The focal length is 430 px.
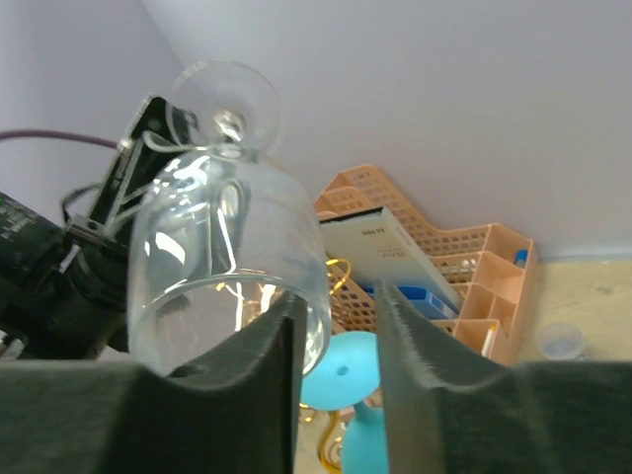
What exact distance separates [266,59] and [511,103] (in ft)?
1.518

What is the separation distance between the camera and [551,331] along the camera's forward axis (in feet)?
1.911

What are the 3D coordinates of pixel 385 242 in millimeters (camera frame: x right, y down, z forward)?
(97, 8, 588)

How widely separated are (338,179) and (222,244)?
0.731 m

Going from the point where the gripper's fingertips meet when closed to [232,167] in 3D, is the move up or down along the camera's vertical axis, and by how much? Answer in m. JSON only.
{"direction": "up", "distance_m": 0.046}

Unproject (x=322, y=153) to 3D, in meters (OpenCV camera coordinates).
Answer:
(0.015, -0.177, 0.915)

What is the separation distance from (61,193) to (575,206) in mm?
900

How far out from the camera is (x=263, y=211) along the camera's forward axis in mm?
160

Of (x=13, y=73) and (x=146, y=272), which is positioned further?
(x=13, y=73)

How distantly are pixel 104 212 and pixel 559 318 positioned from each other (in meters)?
0.647

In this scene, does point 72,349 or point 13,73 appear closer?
point 72,349

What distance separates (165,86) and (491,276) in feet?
2.566

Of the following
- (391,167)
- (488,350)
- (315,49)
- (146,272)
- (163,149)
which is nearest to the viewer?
(146,272)

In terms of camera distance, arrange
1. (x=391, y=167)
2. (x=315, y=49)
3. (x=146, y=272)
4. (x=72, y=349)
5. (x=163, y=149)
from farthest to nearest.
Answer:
(x=391, y=167), (x=315, y=49), (x=72, y=349), (x=163, y=149), (x=146, y=272)

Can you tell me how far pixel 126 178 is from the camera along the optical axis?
0.852ft

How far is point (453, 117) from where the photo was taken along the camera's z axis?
703 millimetres

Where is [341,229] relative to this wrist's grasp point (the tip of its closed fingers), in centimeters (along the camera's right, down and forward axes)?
(2.8, -2.8, 46.3)

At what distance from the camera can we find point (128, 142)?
0.289 meters

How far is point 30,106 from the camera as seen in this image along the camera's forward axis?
0.788m

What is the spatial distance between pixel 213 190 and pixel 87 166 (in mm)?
785

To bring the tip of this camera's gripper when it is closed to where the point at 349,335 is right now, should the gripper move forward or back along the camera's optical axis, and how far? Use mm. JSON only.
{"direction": "forward", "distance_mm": 192}

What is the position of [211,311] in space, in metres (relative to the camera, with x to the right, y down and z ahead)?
(-0.034, 0.024, 0.142)

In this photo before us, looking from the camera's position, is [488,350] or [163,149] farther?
[488,350]

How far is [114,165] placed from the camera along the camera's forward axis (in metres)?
0.277

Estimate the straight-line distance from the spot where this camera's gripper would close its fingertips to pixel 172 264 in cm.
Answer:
5.9

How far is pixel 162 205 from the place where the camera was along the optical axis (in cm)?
17.2

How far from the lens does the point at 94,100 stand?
2.825 feet
